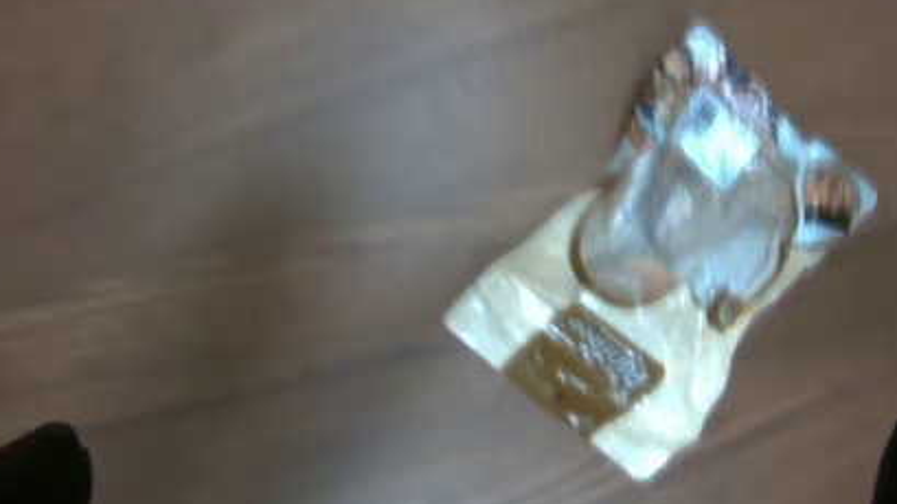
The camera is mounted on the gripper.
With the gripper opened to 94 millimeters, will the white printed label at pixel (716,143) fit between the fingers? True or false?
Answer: True
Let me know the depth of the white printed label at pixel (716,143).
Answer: About 16 inches
